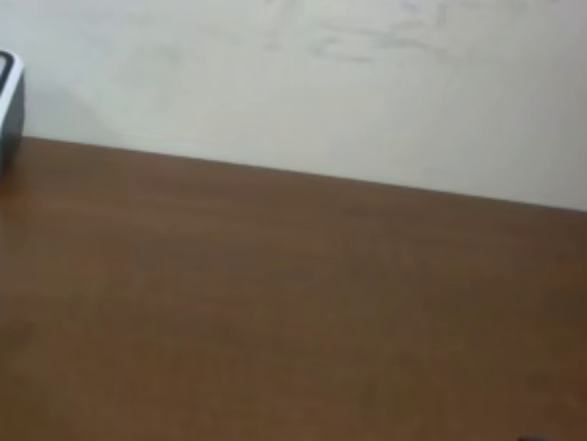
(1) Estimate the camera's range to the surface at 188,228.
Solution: about 50.4 centimeters
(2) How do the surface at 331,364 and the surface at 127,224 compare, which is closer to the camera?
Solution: the surface at 331,364
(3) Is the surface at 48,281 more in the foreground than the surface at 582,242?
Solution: yes
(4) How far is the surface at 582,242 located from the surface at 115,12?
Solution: about 46.2 centimeters
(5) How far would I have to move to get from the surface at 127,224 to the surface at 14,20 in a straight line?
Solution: about 23.7 centimeters
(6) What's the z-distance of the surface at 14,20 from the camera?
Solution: about 56.2 centimeters
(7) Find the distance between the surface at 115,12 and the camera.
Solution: about 56.6 centimeters
